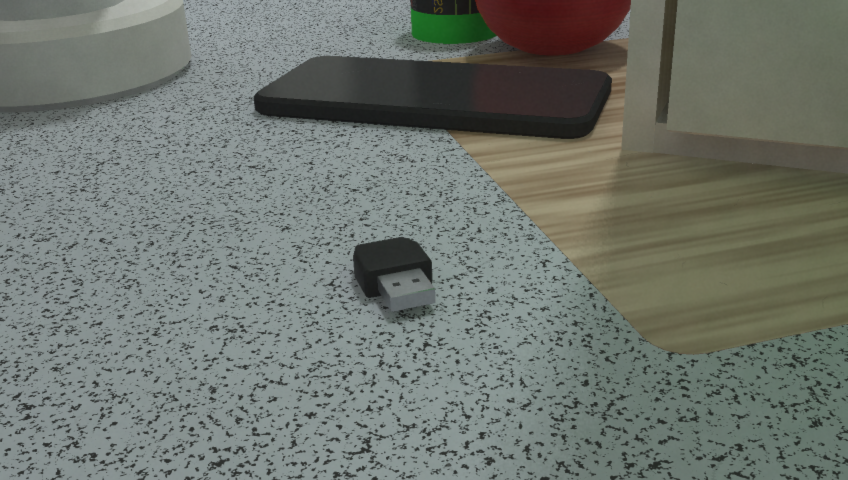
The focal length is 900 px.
what depth is the plug near 395,272 at
In cm, please. A rough figure will do.
24

If I drew a straight line from the spot at 779,135 to the plug near 395,272, how long would it be (cm)? A rough figure will do.
14

Find the depth of the spot at 112,406. In cm, please. A rough figure will do.
20

please estimate depth for the phone near 441,96
In cm, please. A rough figure will do.
37

What is the depth value of the spot at 470,366 (cm)? A rough figure will do.
21

Judging from the image, how far is the spot at 782,460 from the phone near 441,96 (cm)? A rough figure will do.
22

Does the spot at 85,59 lie beyond 60 cm of the camera?
No.

The spot at 744,112 or the spot at 782,460, which one's closer?
spot at 782,460

